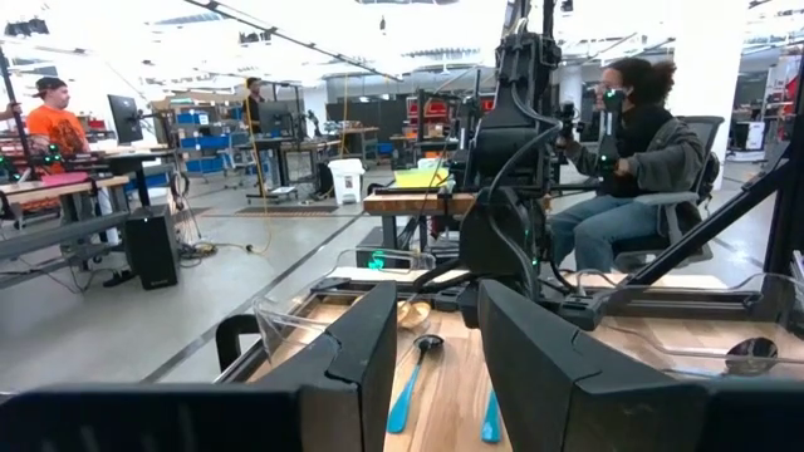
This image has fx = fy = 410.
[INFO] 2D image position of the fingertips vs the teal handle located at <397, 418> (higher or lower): higher
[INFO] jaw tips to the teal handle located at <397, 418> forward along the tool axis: 0.250 meters
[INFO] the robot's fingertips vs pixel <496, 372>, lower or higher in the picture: higher
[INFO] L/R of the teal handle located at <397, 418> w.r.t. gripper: left
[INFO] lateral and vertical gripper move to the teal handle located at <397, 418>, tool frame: left: 0.019 meters / down: 0.292 meters
